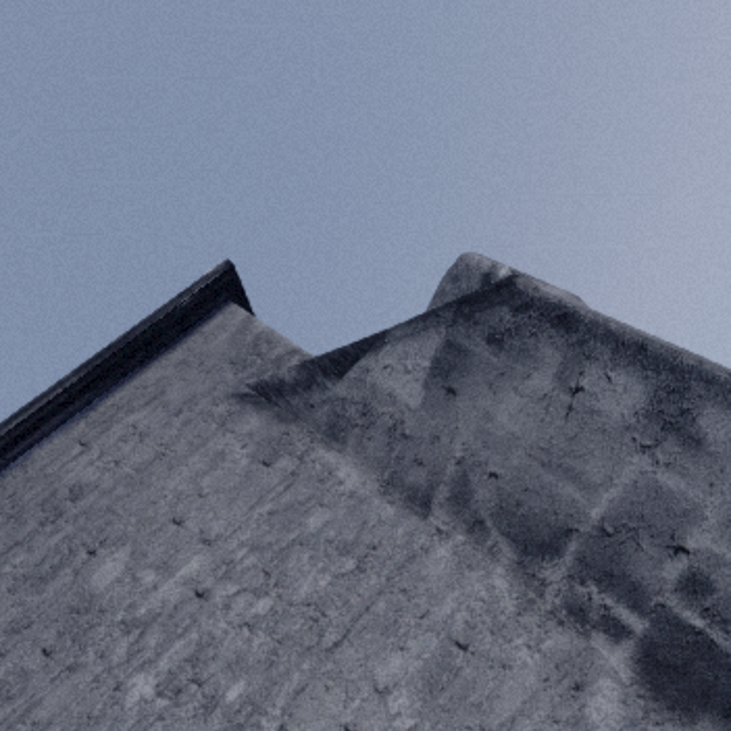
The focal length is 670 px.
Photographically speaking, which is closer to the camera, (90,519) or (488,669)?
(488,669)

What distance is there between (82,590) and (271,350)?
6.69ft

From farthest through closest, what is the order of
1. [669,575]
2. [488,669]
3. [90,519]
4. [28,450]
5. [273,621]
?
[28,450], [90,519], [273,621], [488,669], [669,575]

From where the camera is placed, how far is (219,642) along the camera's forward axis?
353 cm

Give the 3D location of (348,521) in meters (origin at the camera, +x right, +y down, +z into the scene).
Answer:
(-0.11, 0.90, 3.87)

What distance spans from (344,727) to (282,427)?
1.86m

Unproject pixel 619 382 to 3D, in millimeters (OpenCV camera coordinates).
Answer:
(1166, 79, 3183)

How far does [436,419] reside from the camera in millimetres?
3782

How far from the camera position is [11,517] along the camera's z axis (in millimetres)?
4360

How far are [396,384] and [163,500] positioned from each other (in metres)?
1.68

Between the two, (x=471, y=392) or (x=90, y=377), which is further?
(x=90, y=377)

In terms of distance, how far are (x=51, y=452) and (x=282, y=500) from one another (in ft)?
6.18

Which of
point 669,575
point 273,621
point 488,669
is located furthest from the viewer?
point 273,621

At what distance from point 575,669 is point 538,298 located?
5.75ft

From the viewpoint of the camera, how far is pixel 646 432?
3.10 metres

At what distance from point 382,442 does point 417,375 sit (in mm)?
473

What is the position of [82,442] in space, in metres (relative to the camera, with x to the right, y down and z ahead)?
(-2.06, 0.56, 4.70)

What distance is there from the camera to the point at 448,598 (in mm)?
3470

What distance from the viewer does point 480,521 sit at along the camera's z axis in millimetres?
3616

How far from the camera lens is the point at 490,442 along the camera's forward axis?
3.59m

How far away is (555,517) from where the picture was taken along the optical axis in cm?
336

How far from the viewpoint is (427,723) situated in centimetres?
311

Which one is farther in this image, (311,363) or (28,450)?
(28,450)
